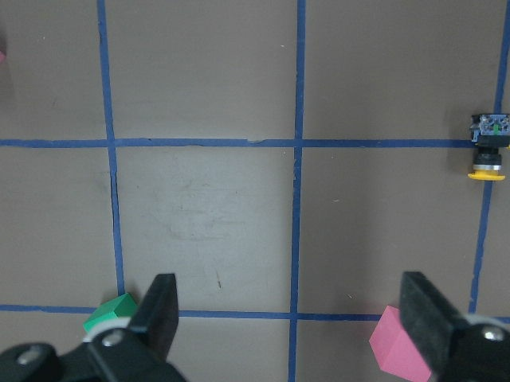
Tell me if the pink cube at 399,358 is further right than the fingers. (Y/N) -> Y
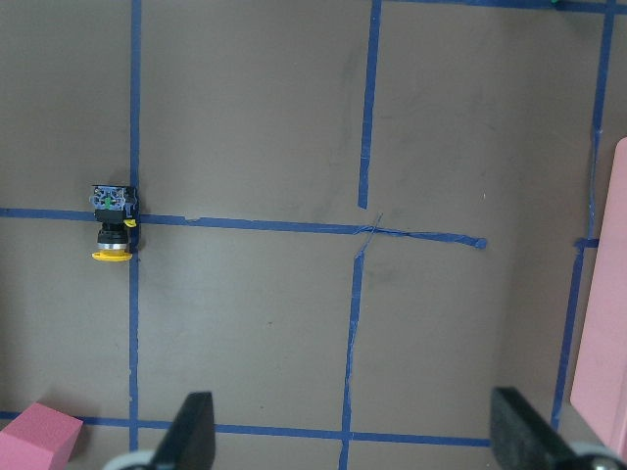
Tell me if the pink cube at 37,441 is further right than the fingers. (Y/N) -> N
